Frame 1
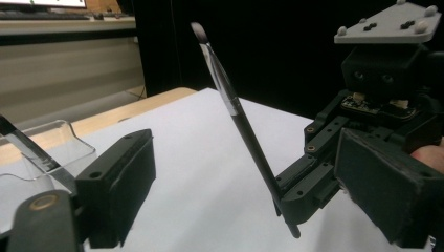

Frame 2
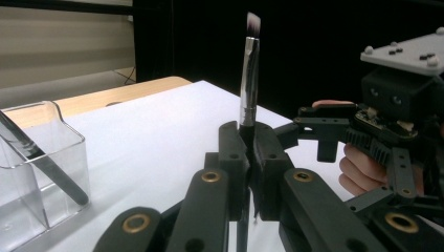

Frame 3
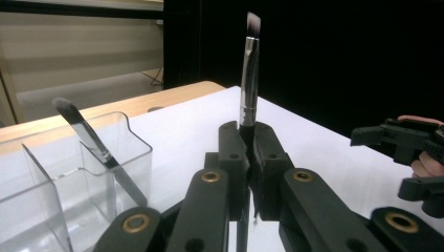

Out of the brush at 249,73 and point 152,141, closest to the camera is the brush at 249,73.
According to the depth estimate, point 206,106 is 20 inches from the camera.
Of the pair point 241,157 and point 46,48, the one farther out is point 46,48.
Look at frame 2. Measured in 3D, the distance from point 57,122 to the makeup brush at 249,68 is 9 inches.
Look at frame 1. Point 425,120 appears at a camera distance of 6 inches.
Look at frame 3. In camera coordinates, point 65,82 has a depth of 52 inches.
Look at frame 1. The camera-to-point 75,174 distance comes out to 8 inches.
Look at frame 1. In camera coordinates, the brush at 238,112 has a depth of 4 inches.
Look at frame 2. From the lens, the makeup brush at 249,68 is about 3 inches away.
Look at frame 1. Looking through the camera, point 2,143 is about 8 inches away.
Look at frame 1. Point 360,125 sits 7 inches from the camera.
